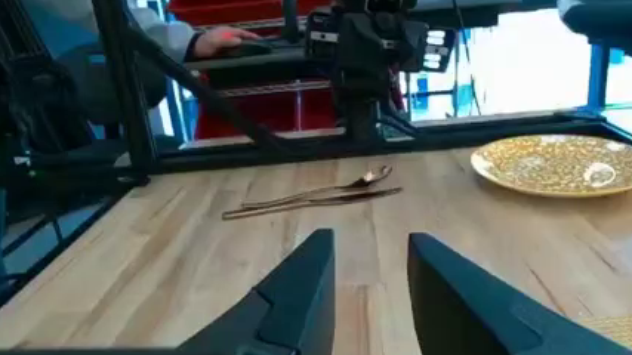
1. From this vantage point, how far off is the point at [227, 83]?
About 113.5cm.
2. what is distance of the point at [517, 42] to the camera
About 277.7cm.
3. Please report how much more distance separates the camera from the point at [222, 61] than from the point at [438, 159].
About 40.0cm.
